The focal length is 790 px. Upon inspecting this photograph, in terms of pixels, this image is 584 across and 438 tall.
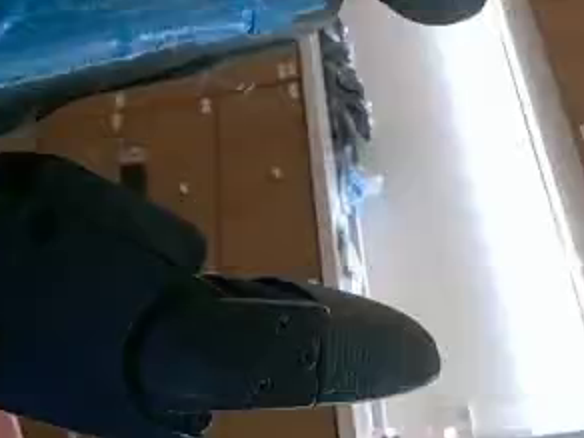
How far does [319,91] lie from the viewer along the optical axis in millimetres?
2315

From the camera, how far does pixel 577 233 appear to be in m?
2.020

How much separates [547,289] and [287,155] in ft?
2.723

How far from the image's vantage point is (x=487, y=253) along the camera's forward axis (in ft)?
7.552

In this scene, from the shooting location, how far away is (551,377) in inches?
80.91

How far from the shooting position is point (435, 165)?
2509 mm

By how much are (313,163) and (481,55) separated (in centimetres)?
91.7

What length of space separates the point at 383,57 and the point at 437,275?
892mm

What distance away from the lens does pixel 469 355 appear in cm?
214.3

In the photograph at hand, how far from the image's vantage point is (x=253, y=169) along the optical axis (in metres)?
2.180

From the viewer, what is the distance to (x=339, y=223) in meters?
2.146

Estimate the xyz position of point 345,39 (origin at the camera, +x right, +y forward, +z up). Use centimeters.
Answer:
(19.6, 283.4, 65.3)

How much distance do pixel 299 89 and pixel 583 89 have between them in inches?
31.87

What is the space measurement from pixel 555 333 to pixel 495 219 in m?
0.408

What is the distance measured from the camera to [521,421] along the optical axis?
2012 millimetres

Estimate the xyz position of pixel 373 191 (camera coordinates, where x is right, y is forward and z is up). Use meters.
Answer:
(0.261, 2.487, 0.089)

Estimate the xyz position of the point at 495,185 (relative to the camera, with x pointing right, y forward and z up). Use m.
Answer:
(0.638, 2.420, 0.106)
